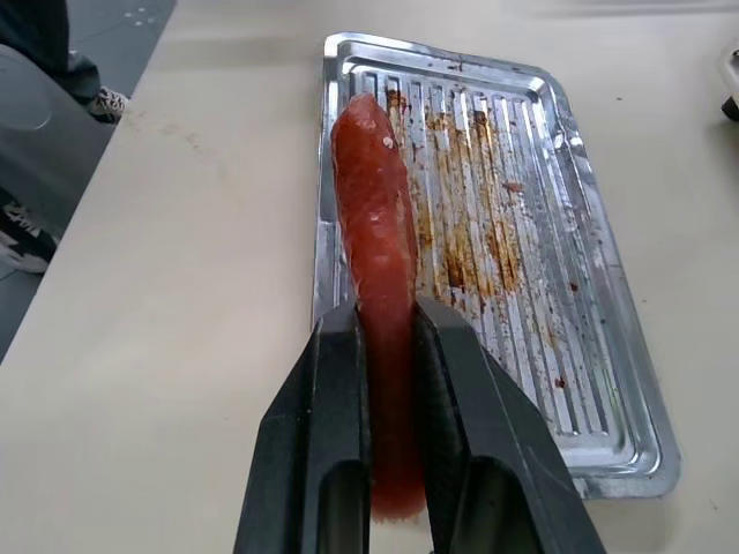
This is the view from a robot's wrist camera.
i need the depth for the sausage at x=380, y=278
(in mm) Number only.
88
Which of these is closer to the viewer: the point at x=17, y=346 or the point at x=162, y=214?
point at x=17, y=346
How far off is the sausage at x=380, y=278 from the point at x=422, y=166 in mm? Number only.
164
